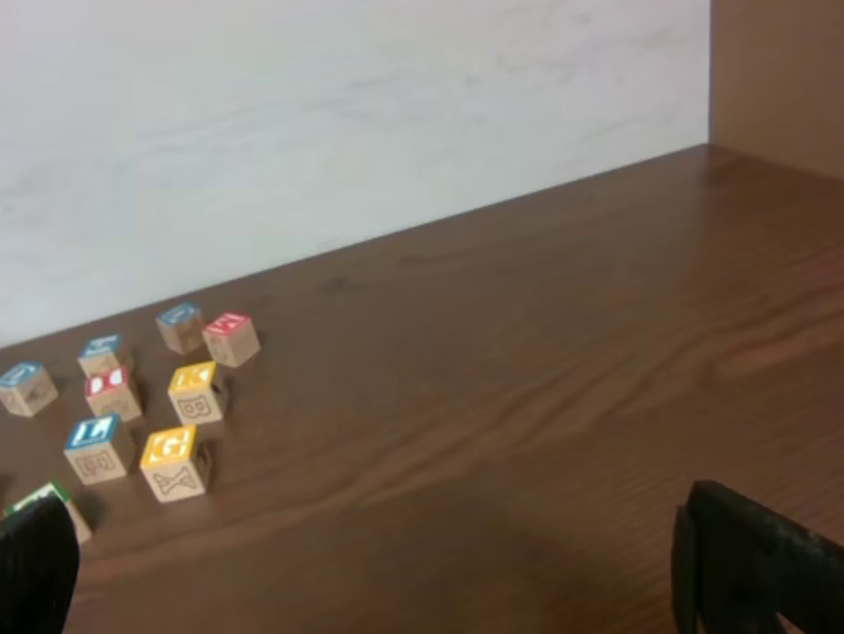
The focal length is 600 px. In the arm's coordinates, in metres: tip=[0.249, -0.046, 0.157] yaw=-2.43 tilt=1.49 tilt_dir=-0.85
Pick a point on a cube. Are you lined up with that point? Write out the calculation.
Cube: pixel (175, 459)
Going straight down, the gripper lands: below the image
Error right in the image ≈ -0.138 m
Error up in the image ≈ 0.197 m
Image right, in the arm's axes = (cos(yaw), sin(yaw)) = (cos(-2.43), sin(-2.43)) = (-0.757, -0.653)
Image up, in the arm's axes = (-sin(yaw), cos(yaw)) = (0.653, -0.757)
Move = error right * image right + error up * image up = -0.138 * (-0.757, -0.653) + 0.197 * (0.653, -0.757) = (0.233, -0.059) m
New position = tip + move = (0.249, -0.046) + (0.233, -0.059) = (0.482, -0.105) m
Length of the move = sqrt(0.233^2 + (-0.059)^2) = 0.240 m
Lined up (within 0.02 m)? 0.240 >= 0.02, so no
